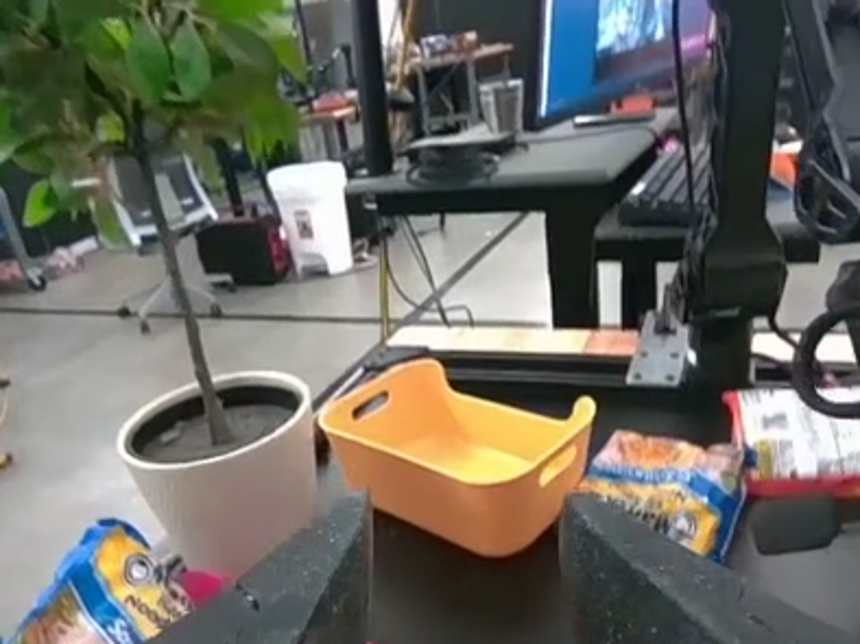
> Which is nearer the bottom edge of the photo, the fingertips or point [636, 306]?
the fingertips
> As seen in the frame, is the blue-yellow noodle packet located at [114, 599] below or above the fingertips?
below
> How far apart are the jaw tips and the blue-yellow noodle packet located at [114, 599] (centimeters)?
34.5 centimeters
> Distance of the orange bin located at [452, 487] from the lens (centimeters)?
49.1 centimeters
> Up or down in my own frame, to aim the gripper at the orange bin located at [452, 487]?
down
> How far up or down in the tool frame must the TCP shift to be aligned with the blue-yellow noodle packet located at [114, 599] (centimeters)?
18.4 centimeters down
